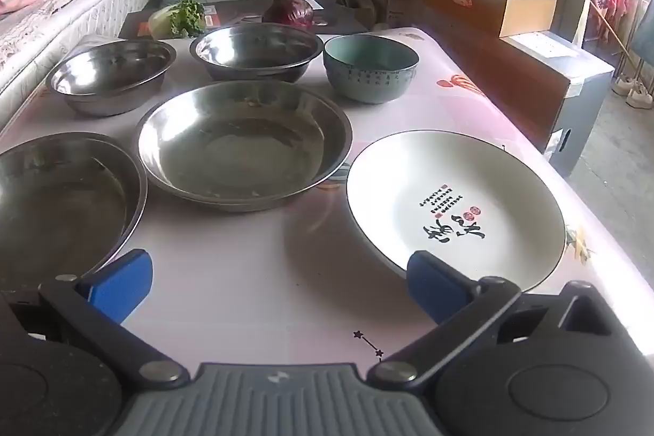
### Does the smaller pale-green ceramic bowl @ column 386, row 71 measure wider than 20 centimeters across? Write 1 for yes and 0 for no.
0

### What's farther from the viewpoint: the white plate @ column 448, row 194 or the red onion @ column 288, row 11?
red onion

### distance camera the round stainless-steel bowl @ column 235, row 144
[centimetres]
38.7

